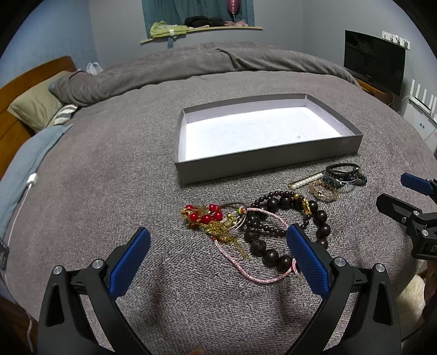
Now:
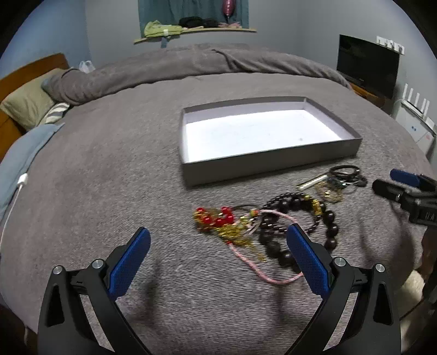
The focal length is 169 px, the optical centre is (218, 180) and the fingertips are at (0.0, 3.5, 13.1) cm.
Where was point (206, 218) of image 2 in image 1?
[193, 215]
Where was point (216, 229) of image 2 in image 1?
[203, 225]
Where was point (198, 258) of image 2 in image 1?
[184, 252]
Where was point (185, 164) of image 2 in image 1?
[178, 163]
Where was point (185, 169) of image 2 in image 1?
[178, 168]
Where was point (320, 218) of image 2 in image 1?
[310, 218]
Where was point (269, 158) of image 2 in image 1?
[264, 156]
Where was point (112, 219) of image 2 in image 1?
[111, 214]
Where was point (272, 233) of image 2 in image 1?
[258, 231]
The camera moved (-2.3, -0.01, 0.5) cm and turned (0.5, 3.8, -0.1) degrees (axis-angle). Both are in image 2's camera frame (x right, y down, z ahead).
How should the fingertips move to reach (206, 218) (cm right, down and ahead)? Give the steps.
In image 1: (193, 215)
Lens distortion: small
Corrected for the turn = (193, 215) rotated by (-0.5, -3.8, 0.1) degrees = (181, 217)
Shift in x = 181 - 206 = -25 px
Pixels from centre = 181 - 218 = -37 px
Depth = (focal length · move right - pixels from centre · move ahead) / shift = (169 · (-2.3) - (-37) · 0.5) / (-25) = (-388.7 - (-18.5)) / (-25) = -370.2 / (-25) = 14.8 cm
Right of the camera ≈ -1.1 cm
Down from the camera ≈ 3.5 cm
Offset = (right, down, depth) - fingertips = (-1.1, 3.5, 14.8) - (0.0, 3.5, 13.1) = (-1.1, 0.0, 1.7) cm
Between the fingers? no
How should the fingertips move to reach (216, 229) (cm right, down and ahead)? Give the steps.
In image 1: (203, 225)
Lens distortion: small
Corrected for the turn = (203, 225) rotated by (-0.5, -3.8, 0.1) degrees = (191, 227)
Shift in x = 191 - 216 = -25 px
Pixels from centre = 191 - 218 = -27 px
Depth = (focal length · move right - pixels from centre · move ahead) / shift = (169 · (-2.3) - (-27) · 0.5) / (-25) = (-388.7 - (-13.5)) / (-25) = -375.2 / (-25) = 15.0 cm
Right of the camera ≈ -0.2 cm
Down from the camera ≈ 4.5 cm
Offset = (right, down, depth) - fingertips = (-0.2, 4.5, 15.0) - (0.0, 3.5, 13.1) = (-0.2, 1.0, 1.9) cm
Between the fingers? no
